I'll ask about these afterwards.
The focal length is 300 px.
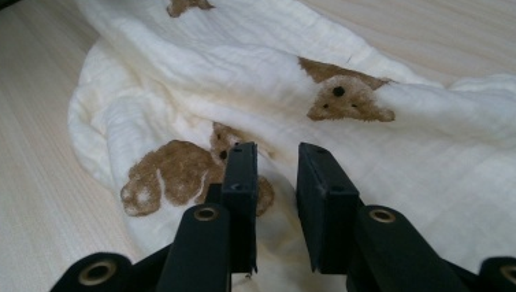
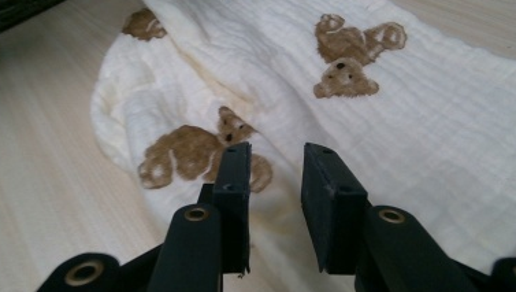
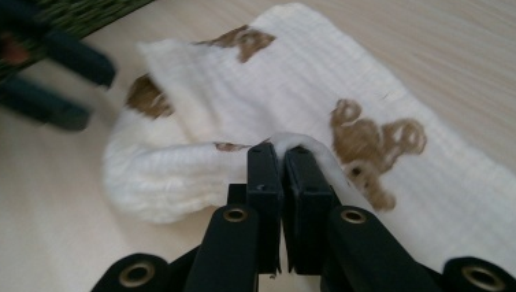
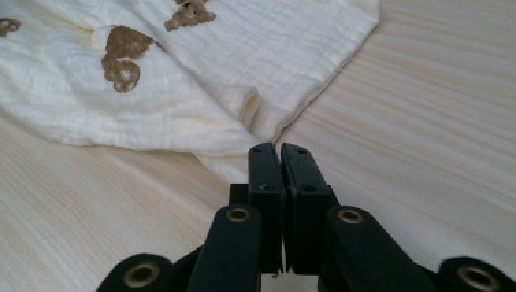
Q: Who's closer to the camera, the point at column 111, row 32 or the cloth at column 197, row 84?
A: cloth at column 197, row 84
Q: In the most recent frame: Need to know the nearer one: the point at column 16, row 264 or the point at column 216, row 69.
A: point at column 16, row 264
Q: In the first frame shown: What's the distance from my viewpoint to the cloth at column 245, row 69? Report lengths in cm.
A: 14.7
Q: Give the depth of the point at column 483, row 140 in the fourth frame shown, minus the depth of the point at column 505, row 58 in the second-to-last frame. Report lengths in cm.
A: -7.9
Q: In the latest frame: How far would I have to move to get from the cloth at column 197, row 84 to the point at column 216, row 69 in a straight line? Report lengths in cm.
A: 3.3
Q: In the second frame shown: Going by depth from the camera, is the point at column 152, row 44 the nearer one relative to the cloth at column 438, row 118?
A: nope
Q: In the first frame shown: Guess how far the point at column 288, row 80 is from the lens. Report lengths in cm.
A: 14.1
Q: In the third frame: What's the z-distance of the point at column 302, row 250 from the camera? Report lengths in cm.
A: 7.4
